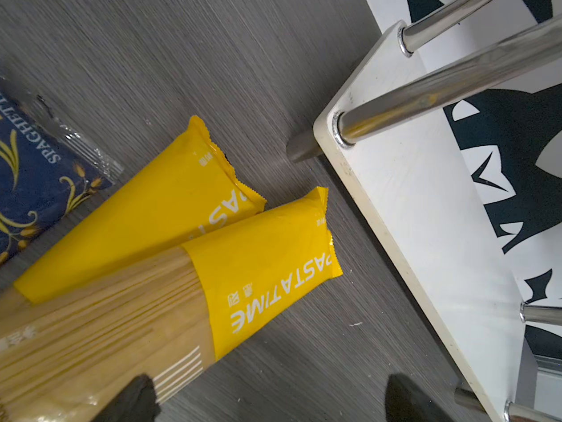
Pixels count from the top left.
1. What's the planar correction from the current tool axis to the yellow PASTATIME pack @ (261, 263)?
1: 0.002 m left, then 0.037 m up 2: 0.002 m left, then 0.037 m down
2: 0.002 m left, then 0.037 m down
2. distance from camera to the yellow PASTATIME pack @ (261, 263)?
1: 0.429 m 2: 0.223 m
2: 0.223 m
